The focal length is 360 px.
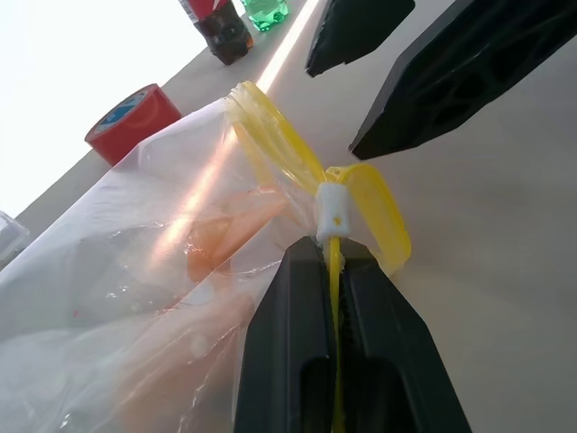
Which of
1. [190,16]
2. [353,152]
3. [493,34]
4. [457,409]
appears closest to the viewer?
[457,409]

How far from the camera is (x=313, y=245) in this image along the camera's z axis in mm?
84

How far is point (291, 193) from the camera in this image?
11.9cm

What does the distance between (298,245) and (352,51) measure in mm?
106

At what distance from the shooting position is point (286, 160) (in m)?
0.124

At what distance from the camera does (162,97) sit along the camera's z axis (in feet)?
1.379

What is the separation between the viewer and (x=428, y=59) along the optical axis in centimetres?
8.7

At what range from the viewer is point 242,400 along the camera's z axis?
0.057 metres

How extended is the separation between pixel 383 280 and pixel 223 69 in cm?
49.8

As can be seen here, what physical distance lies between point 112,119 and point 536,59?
461mm

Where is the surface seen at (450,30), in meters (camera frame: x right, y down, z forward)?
(0.038, -0.044, 0.082)

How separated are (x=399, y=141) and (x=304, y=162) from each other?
3.1 cm

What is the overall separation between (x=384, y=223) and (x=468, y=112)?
0.042 m

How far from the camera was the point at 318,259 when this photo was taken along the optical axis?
77 mm

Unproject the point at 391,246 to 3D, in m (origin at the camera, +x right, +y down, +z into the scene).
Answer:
(0.037, 0.010, 0.126)

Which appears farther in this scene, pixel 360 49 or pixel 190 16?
pixel 190 16

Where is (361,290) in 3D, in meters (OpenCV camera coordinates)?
(0.014, 0.014, 0.069)

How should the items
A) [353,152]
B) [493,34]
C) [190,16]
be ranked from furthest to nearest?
[190,16]
[353,152]
[493,34]

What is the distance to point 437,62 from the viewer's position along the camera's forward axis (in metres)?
0.086

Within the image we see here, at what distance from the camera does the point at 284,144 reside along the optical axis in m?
0.126

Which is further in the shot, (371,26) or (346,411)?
(371,26)

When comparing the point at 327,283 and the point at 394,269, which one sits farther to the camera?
the point at 394,269
